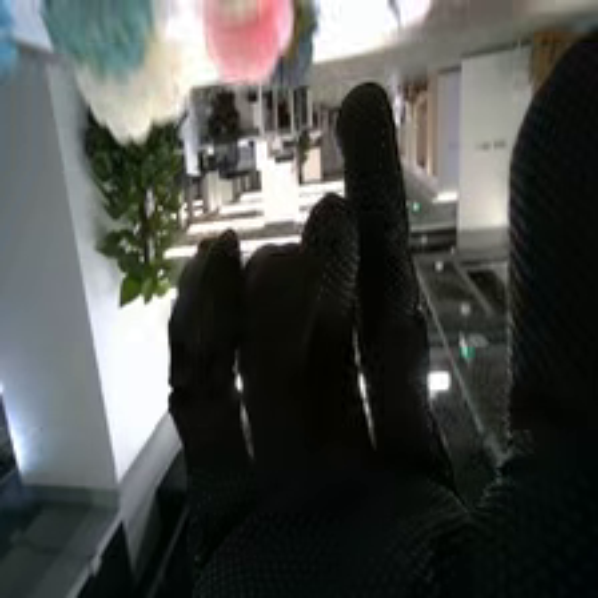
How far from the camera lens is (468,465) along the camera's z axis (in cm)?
260.4

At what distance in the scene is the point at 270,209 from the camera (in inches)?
205.05

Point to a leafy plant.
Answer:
(137, 201)
